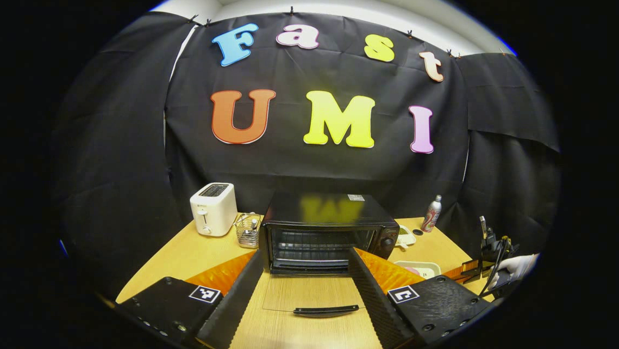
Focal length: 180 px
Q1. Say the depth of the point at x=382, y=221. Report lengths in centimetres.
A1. 35.5 centimetres

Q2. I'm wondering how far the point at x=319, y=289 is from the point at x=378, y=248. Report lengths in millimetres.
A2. 183 millimetres

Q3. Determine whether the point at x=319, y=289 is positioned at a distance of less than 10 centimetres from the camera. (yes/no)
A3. no

